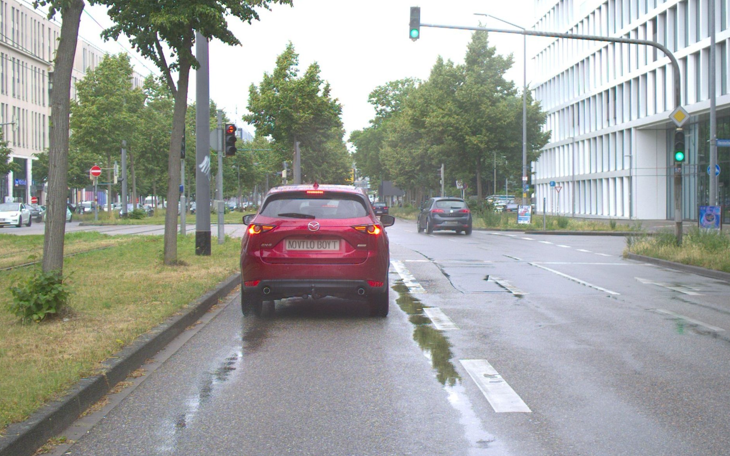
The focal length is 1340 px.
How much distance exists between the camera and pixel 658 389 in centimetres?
1076

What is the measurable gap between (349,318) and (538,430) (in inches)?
313

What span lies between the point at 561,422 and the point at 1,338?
6.09 m

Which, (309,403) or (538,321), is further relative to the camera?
(538,321)

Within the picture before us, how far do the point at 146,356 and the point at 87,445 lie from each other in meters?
3.63

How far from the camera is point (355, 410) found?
9.46 metres

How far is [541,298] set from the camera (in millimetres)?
20082

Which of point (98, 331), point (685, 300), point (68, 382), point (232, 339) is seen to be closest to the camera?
point (68, 382)

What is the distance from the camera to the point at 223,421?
29.8ft

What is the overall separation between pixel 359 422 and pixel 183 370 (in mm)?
2935

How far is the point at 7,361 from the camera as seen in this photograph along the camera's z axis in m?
10.8

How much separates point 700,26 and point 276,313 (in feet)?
219

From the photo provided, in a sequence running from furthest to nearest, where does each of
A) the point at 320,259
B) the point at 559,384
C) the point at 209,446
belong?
the point at 320,259, the point at 559,384, the point at 209,446

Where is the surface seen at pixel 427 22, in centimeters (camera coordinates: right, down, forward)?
(159, -517, 3400)

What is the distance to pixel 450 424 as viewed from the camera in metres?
9.00

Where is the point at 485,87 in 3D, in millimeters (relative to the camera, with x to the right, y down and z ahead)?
(6897, -8000, 76977)

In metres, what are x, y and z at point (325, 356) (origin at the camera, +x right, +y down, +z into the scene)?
(-0.37, 1.20, 12.59)

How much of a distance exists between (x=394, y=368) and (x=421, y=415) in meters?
2.53

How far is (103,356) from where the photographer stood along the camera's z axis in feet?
36.2

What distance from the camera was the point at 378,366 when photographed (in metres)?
11.9

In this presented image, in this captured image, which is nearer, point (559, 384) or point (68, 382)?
point (68, 382)

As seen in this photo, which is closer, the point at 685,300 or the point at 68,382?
the point at 68,382

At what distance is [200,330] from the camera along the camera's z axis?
14987mm
